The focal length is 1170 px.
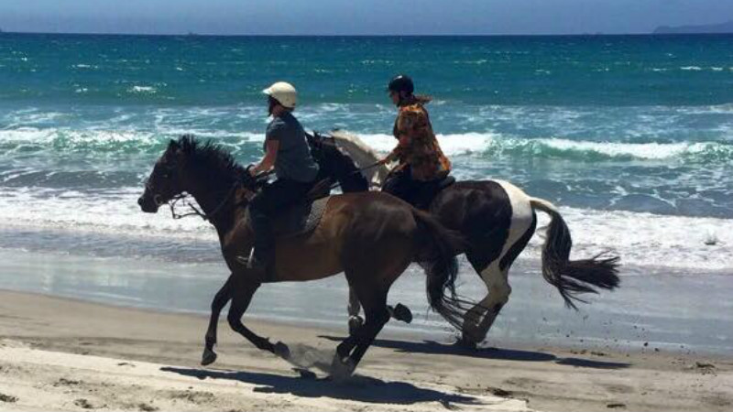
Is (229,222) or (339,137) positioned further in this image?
(339,137)

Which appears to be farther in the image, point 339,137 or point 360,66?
point 360,66

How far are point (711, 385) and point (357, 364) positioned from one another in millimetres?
2480

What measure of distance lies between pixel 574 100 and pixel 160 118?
1372cm

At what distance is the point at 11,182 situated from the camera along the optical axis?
1931cm

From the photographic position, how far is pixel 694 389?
809cm

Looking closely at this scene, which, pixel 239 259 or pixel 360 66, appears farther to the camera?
pixel 360 66

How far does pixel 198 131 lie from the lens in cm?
2848

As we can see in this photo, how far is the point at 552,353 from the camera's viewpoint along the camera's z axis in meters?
9.27

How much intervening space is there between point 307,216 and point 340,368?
104 cm

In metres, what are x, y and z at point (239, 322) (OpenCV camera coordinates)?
(-0.88, 0.81, 8.10)

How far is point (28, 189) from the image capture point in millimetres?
18578

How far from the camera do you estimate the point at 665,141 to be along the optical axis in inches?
990

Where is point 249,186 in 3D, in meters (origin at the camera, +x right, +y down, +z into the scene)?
(-0.81, -0.14, 8.15)

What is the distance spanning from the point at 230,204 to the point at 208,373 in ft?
3.88

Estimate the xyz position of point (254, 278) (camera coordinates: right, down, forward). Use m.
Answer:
(-0.77, 0.50, 8.05)

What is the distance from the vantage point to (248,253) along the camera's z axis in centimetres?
802

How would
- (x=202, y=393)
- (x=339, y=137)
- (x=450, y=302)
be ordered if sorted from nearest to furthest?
(x=202, y=393) < (x=450, y=302) < (x=339, y=137)

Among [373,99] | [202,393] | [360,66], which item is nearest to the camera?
[202,393]

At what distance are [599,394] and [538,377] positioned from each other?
55cm

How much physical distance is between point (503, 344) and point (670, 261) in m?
4.10

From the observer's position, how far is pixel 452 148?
24.2m

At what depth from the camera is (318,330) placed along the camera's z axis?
9891 mm
